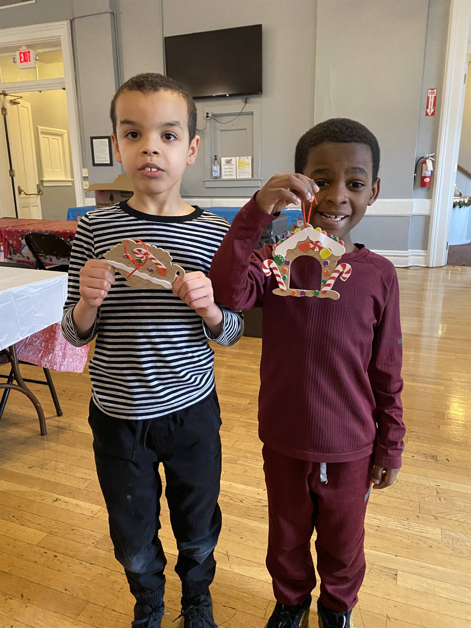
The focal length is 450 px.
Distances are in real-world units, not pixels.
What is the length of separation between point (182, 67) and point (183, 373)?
5472mm

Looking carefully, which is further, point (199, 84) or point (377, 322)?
point (199, 84)

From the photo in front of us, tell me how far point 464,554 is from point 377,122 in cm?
460

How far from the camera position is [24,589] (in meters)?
1.21

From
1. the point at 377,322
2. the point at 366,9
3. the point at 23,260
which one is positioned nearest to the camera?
the point at 377,322

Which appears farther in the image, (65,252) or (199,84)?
(199,84)

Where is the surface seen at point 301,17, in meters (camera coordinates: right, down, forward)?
(0.72, -3.22, 4.88)

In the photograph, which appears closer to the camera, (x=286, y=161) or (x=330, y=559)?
(x=330, y=559)

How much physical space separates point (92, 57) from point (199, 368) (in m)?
5.95

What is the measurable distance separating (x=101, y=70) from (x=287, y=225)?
381 cm

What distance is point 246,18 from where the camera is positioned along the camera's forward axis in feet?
16.6

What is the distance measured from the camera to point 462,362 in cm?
269

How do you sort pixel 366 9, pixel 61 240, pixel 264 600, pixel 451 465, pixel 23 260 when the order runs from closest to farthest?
pixel 264 600 → pixel 451 465 → pixel 61 240 → pixel 23 260 → pixel 366 9

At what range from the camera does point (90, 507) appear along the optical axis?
1525 millimetres

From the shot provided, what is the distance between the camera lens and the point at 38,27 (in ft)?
18.6

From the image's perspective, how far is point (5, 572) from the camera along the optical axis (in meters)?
1.27

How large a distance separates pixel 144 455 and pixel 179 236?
1.43ft

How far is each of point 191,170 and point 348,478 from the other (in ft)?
17.5

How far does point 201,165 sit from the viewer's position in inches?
222

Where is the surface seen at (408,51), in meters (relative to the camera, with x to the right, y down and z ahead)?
(1.77, -2.69, 4.59)

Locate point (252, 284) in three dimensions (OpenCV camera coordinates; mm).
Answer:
(33, -56, 857)

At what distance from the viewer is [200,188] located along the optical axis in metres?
5.73

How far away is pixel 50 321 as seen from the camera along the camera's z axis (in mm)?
1692
